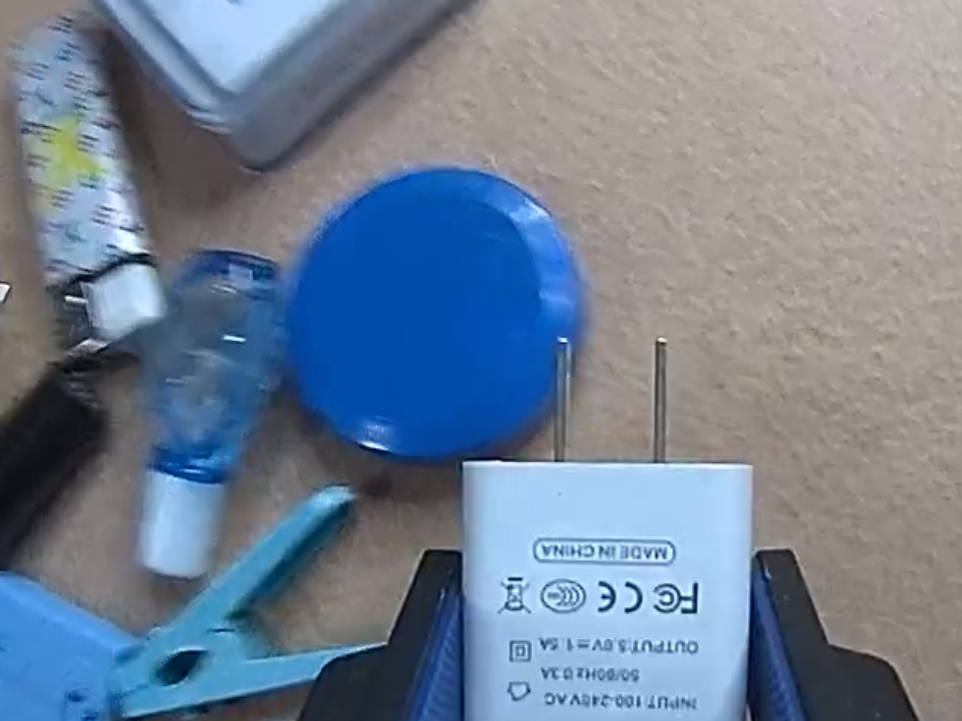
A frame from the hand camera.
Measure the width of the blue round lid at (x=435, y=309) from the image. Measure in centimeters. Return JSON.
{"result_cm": 5.0}
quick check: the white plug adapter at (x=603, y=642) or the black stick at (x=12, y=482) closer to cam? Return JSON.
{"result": "white plug adapter"}
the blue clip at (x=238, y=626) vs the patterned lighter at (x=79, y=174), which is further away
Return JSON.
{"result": "patterned lighter"}
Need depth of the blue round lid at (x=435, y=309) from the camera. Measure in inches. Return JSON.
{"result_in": 5.8}
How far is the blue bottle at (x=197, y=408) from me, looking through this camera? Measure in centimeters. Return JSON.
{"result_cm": 14.7}
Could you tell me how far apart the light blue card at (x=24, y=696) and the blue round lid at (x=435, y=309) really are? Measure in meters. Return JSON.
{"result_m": 0.108}
